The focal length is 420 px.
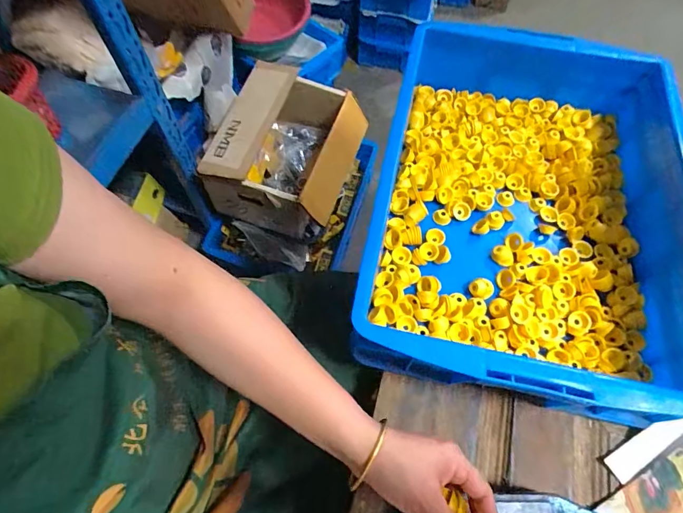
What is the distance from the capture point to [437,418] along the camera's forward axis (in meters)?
0.471

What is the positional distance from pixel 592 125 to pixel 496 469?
51.2cm

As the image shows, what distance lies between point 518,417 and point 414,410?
11.7cm

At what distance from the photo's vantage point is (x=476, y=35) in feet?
1.927

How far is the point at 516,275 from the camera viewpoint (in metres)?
0.526

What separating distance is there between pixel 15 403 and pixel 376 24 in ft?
4.643

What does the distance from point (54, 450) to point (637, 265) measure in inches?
23.85

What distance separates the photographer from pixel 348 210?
1.154 meters

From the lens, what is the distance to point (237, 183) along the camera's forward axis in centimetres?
85.7

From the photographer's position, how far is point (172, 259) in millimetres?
328

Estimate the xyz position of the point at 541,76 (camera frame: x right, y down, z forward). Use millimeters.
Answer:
(304, -273, 635)

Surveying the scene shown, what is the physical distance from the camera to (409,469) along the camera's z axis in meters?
0.322

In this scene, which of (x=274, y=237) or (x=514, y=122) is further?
(x=274, y=237)

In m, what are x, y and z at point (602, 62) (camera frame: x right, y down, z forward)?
(0.377, -0.280, 0.604)

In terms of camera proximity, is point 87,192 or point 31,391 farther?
point 87,192

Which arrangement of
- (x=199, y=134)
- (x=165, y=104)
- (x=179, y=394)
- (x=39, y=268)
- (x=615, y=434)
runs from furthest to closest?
(x=199, y=134), (x=165, y=104), (x=615, y=434), (x=179, y=394), (x=39, y=268)

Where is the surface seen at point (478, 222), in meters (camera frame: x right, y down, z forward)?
(0.184, -0.045, 0.561)

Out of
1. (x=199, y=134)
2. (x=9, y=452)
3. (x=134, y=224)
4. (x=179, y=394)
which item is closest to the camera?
(x=9, y=452)

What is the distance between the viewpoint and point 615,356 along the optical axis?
0.472 m

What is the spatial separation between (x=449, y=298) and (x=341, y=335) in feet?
0.507

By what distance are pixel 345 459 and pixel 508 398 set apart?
0.232m

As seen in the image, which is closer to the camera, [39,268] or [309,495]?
[39,268]

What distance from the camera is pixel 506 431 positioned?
0.467 meters
